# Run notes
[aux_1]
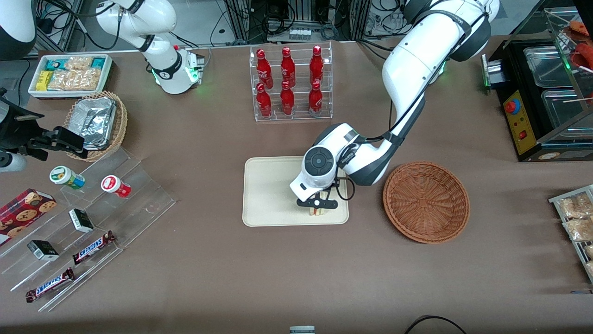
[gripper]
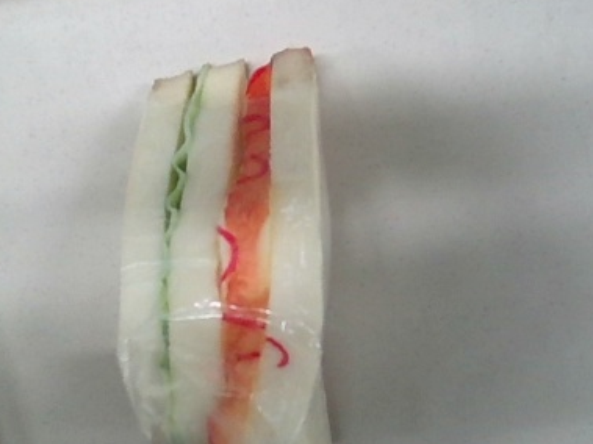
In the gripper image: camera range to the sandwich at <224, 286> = 131 millimeters.
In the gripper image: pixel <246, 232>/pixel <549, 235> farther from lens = Pixel <549, 235>.
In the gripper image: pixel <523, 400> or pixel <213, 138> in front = Pixel <213, 138>.
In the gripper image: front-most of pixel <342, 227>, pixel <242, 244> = Pixel <242, 244>.
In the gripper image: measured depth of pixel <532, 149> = 191 millimeters.
